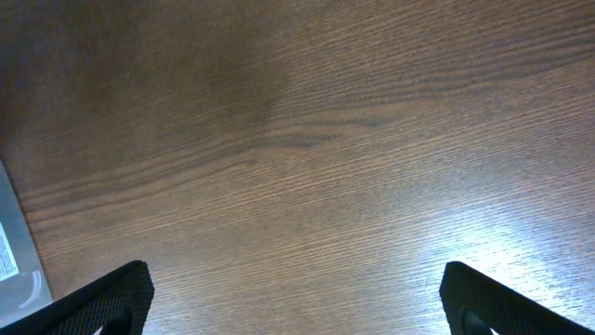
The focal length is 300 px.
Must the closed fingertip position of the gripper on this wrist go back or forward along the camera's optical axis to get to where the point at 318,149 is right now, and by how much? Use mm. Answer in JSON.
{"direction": "forward", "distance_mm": 128}

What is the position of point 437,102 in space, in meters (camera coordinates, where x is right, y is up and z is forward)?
(0.100, 0.044, 0.210)

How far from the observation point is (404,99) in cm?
21.2

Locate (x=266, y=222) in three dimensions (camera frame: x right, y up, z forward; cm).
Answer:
(-2.2, -4.4, 23.4)

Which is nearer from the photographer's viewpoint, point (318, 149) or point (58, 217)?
point (318, 149)

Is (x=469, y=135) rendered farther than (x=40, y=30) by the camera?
No

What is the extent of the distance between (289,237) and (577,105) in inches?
8.55

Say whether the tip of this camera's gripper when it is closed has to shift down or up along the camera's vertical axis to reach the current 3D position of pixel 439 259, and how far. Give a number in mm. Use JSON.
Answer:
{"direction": "down", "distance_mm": 33}

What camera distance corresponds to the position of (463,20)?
0.664 feet

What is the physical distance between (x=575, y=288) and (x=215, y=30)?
0.318 meters

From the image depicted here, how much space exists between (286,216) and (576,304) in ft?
0.703

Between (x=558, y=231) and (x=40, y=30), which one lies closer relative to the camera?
(x=558, y=231)

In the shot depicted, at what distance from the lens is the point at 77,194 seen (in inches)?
9.91

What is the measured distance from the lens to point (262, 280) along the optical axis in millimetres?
239

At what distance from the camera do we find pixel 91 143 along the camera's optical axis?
0.805 feet

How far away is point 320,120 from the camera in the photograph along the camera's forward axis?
0.221 meters

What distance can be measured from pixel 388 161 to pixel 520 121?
0.092m

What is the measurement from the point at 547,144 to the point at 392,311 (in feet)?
0.526

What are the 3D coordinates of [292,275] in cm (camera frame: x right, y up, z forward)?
(-0.2, -8.5, 23.5)

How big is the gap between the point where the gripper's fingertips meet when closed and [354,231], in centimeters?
13.9

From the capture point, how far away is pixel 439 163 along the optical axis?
0.701ft

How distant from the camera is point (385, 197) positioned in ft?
0.724

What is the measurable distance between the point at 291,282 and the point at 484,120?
18.4 centimetres

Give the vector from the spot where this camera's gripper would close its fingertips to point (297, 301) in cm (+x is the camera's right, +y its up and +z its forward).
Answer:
(0.2, -7.2, 14.2)

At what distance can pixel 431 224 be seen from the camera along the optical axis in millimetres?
218
